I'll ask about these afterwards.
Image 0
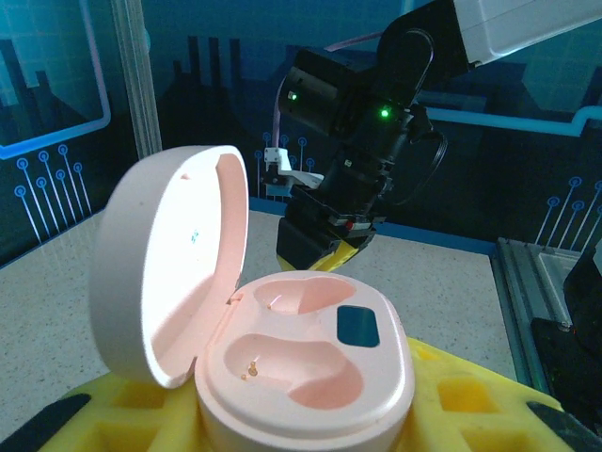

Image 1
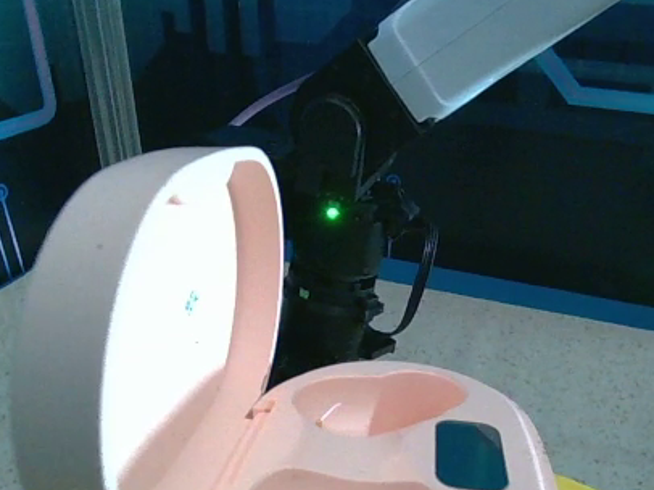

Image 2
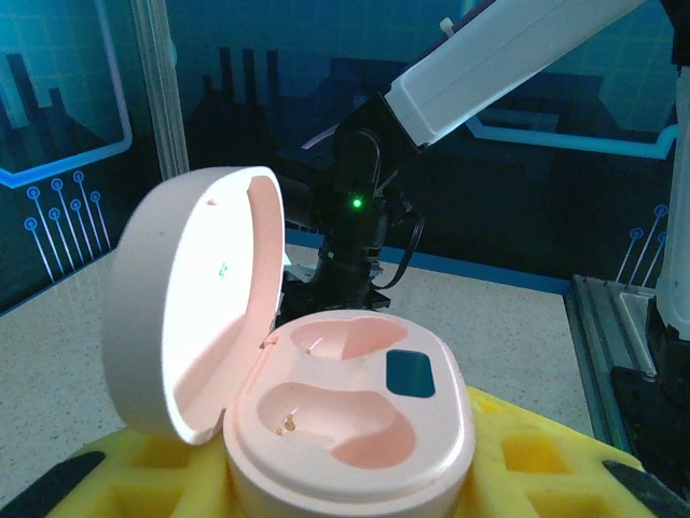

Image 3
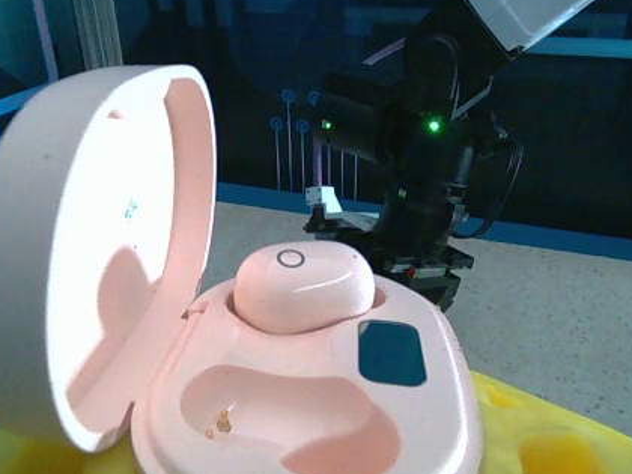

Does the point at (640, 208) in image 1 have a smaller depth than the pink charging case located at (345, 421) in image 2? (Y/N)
N
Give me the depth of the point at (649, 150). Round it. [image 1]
Around 60 centimeters
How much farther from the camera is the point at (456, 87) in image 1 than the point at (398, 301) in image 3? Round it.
22 centimeters
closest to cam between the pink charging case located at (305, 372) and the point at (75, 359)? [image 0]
The pink charging case located at (305, 372)
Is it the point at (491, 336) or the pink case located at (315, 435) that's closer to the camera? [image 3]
The pink case located at (315, 435)
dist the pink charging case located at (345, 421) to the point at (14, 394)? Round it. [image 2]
Around 51 centimeters
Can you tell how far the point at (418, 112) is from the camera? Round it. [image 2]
Around 31 centimeters
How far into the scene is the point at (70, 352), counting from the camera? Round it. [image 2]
Around 48 centimeters
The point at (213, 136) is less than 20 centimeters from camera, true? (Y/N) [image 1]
N
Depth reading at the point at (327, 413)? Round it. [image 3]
Around 7 centimeters
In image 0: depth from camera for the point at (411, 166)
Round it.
Around 65 centimeters
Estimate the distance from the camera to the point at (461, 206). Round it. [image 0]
Around 66 centimeters
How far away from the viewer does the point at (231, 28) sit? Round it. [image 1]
Around 72 centimeters
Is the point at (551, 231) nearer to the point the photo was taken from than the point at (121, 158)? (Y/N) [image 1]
Y
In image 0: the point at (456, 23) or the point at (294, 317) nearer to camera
The point at (294, 317)
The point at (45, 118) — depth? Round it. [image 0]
Around 59 centimeters
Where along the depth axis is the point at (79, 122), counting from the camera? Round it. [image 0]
Around 64 centimeters
